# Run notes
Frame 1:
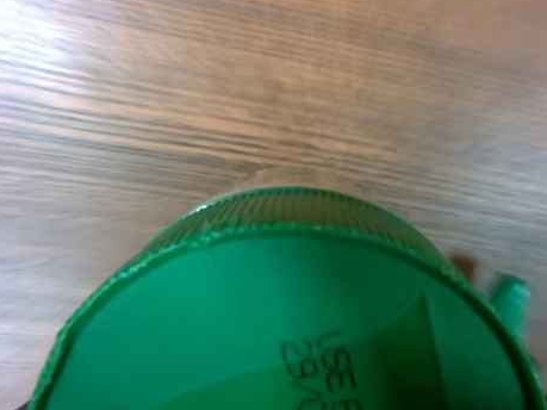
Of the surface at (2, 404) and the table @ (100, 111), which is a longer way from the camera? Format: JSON {"result": "surface at (2, 404)"}
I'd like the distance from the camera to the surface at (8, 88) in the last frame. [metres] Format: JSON {"result_m": 0.142}
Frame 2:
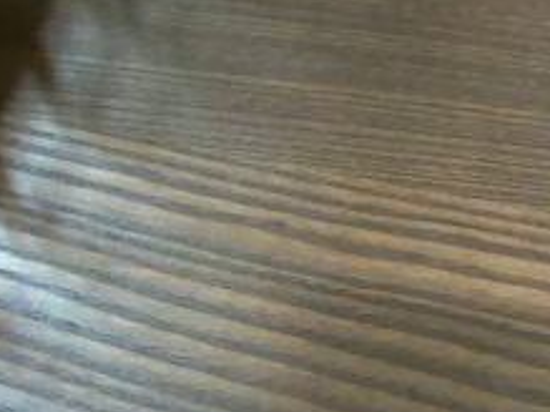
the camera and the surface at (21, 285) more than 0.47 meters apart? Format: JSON {"result": false}
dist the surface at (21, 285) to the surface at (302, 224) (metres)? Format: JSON {"result_m": 0.074}
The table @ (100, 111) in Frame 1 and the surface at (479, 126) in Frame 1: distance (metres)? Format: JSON {"result_m": 0.147}
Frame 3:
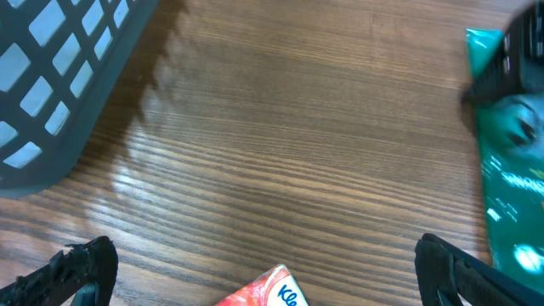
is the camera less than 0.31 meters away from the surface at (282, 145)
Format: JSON {"result": true}
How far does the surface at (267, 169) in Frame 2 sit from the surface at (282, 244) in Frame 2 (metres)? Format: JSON {"result_m": 0.024}
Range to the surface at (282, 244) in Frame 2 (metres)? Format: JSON {"result_m": 0.227}
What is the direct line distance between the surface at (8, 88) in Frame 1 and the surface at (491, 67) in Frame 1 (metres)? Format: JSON {"result_m": 0.179}
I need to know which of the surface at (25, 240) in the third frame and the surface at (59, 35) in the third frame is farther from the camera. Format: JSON {"result": "surface at (25, 240) in the third frame"}
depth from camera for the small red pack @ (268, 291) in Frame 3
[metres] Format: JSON {"result_m": 0.160}
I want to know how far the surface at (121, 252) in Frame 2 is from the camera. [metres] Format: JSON {"result_m": 0.231}
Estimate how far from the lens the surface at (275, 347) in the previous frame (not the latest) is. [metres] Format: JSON {"result_m": 0.215}
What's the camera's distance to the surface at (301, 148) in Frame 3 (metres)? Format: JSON {"result_m": 0.240}
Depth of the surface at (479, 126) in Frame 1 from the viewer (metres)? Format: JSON {"result_m": 0.152}
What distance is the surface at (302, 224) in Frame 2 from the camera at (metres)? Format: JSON {"result_m": 0.229}
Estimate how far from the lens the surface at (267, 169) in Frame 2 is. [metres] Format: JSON {"result_m": 0.237}
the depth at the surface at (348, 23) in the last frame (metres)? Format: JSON {"result_m": 0.326}
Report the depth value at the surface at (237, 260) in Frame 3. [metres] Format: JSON {"result_m": 0.194}
